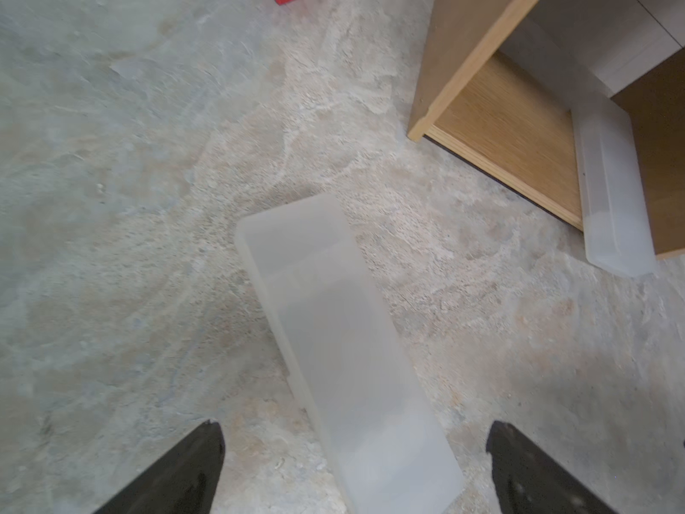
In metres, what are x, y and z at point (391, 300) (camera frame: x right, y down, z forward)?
(0.036, 0.031, 0.208)

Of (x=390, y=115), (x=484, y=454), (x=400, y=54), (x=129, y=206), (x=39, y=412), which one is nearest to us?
(x=39, y=412)

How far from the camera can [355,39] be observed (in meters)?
0.264

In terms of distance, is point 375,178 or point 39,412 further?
point 375,178

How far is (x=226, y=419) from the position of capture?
6.12 inches

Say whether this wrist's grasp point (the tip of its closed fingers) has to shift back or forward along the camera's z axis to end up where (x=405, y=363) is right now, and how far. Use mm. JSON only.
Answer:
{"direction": "forward", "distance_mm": 88}

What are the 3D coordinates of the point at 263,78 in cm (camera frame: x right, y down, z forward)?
(-5.7, -12.3, 22.0)

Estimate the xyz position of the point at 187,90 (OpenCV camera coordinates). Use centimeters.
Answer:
(-10.1, -10.2, 19.8)

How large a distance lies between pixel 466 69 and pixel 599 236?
0.657 feet

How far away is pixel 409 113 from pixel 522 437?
9.87 inches

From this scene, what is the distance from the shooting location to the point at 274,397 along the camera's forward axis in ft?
0.544

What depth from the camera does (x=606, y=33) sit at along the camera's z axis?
399mm

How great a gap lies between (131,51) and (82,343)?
0.548 feet

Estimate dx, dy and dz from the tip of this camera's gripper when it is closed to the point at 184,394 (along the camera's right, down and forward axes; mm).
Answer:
(-87, 13, 60)

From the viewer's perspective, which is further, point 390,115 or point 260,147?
point 390,115

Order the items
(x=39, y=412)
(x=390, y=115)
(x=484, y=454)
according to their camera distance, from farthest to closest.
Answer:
(x=390, y=115), (x=484, y=454), (x=39, y=412)

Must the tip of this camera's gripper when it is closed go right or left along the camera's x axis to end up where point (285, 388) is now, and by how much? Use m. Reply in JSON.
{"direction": "left", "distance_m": 0.039}

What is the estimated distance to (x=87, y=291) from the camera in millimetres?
152

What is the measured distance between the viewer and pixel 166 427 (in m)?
0.146

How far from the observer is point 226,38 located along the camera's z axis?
0.218m

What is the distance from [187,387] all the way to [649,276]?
1.631ft

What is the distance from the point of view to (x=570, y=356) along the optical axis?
25.5 centimetres

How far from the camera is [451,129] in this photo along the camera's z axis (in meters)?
0.244

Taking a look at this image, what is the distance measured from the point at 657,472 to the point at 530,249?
0.238 metres

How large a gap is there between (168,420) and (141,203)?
111 mm

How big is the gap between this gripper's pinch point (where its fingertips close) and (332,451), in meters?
0.080

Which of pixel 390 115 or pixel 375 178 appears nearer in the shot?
pixel 375 178
